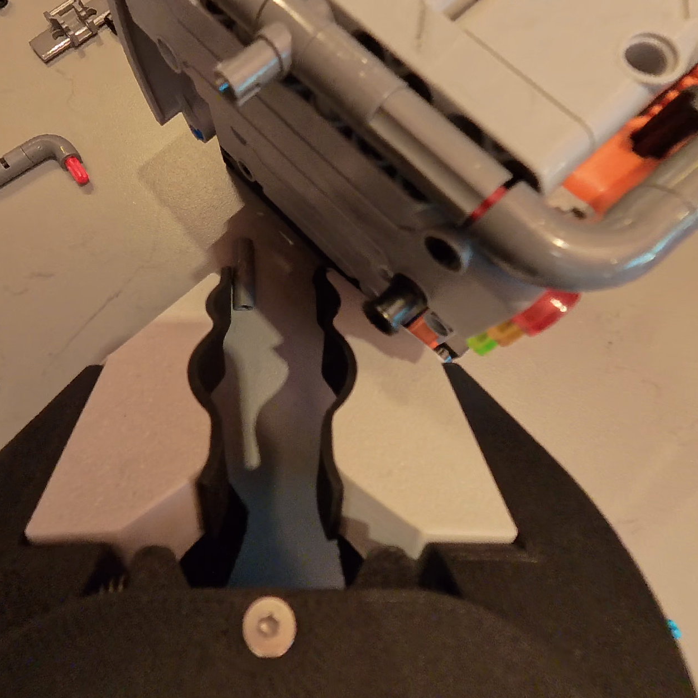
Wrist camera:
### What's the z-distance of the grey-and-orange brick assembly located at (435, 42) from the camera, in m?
0.051 meters.

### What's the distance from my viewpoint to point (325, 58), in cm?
5.1 centimeters.

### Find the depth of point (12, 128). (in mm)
148 millimeters.

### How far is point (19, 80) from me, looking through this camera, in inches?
6.0 inches.

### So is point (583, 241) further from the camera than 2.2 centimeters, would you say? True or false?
True.

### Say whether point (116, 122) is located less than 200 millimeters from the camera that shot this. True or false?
True.

